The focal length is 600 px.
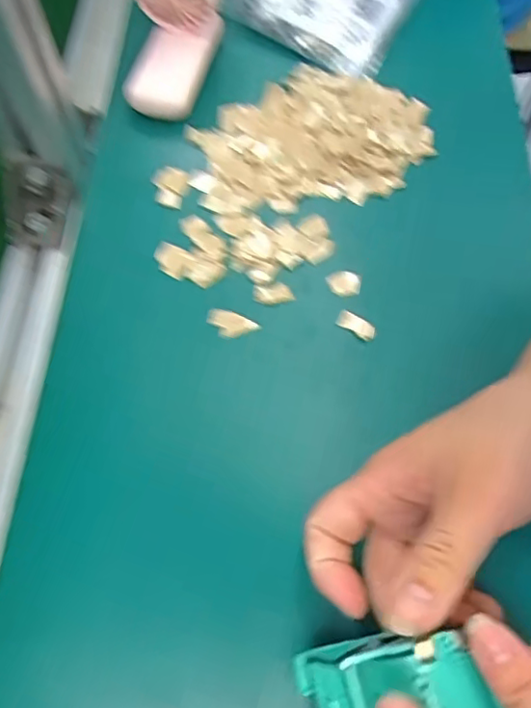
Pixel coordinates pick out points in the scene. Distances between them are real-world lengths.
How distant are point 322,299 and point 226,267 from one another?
62 millimetres

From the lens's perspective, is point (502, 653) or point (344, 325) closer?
point (502, 653)

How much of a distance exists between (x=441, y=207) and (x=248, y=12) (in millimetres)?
219

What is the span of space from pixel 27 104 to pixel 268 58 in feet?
0.669

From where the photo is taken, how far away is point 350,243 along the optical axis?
379 millimetres

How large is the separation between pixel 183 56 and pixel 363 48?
5.33 inches

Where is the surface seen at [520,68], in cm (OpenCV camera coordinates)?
(36.2, -40.5, 85.0)

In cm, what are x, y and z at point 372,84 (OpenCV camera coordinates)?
(7.6, -19.2, 42.3)

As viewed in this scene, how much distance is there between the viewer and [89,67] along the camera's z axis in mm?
476

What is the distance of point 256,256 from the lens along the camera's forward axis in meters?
0.371

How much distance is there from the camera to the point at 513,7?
720 mm

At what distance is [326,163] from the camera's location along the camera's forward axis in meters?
0.397

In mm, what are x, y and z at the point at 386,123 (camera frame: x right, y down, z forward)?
(84, -159, 411)

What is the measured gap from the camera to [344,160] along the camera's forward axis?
397 mm

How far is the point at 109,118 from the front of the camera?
42.3cm

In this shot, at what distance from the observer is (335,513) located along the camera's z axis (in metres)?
0.260

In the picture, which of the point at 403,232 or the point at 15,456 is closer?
the point at 15,456

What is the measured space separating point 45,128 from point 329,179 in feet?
0.592

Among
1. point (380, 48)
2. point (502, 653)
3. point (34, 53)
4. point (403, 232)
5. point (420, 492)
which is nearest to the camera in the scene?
point (502, 653)

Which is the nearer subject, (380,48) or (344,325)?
(344,325)

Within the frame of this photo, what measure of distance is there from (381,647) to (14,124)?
0.324 meters

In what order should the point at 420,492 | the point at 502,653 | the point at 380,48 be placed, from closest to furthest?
the point at 502,653 → the point at 420,492 → the point at 380,48

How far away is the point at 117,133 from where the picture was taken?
416 mm
